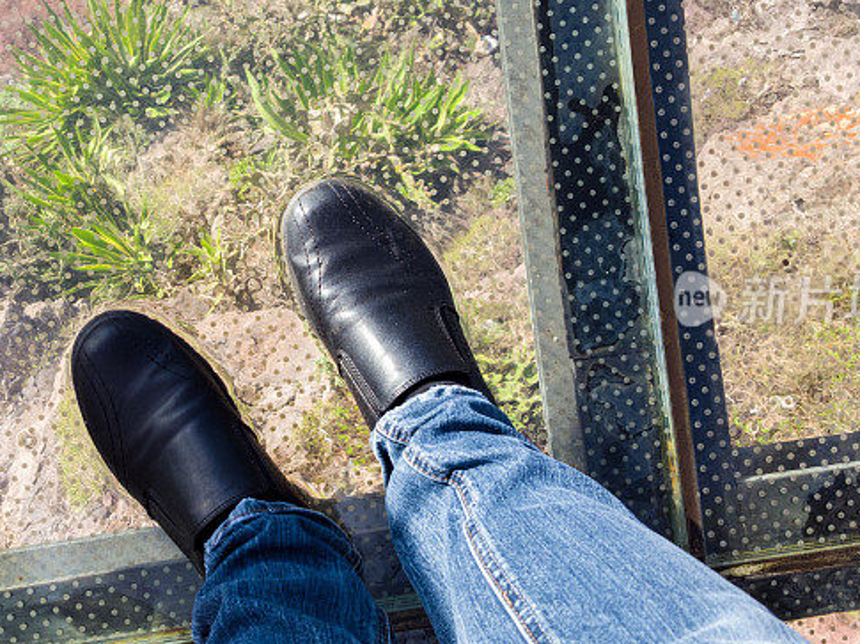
Work out how far the jeans cuff at [422, 408] is from the camera's viewpoint. Use centimetres. Digits only.

103.0

